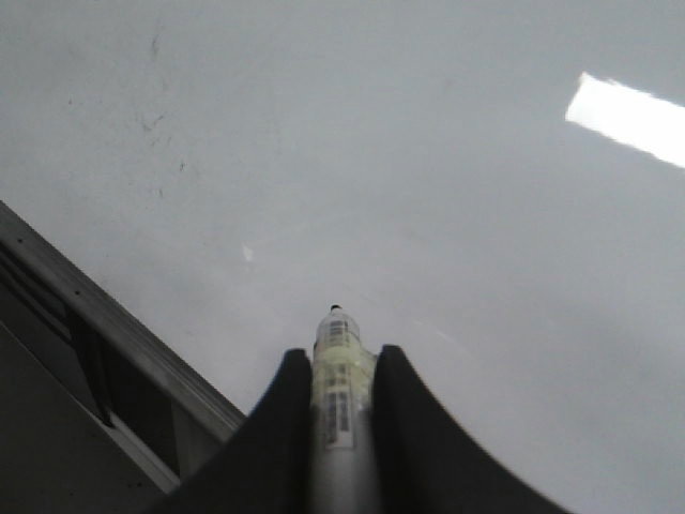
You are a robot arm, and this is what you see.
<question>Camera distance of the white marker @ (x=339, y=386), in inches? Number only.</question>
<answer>4.1</answer>
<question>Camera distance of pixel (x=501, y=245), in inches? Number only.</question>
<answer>10.0</answer>
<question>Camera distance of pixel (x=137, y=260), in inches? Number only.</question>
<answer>12.5</answer>
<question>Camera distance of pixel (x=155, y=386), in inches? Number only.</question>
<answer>11.6</answer>
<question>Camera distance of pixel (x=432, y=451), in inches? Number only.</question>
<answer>3.0</answer>
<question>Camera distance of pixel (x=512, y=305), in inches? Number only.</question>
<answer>9.8</answer>
